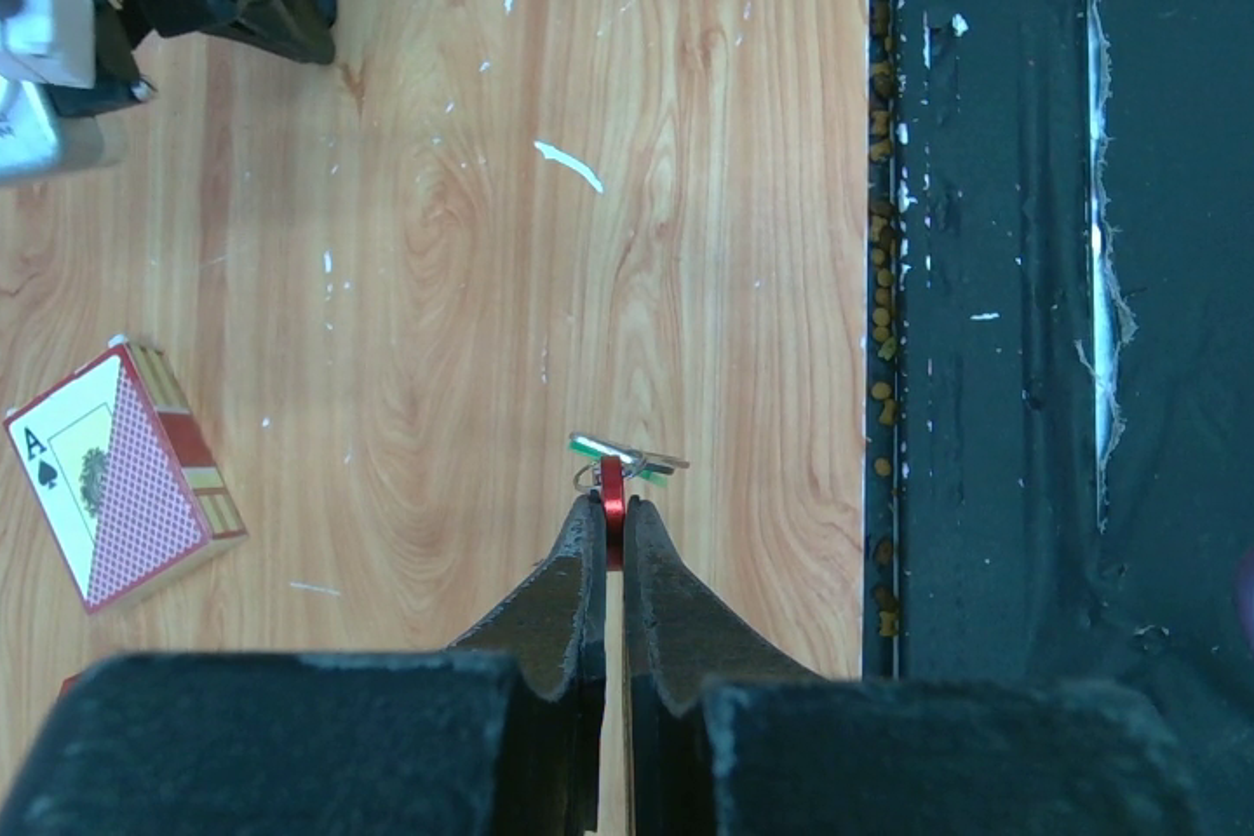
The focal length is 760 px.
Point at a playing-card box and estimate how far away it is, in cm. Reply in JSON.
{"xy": [105, 436], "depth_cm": 29.8}
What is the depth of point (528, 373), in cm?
28.9
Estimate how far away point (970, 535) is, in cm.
25.8
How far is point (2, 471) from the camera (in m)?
0.331
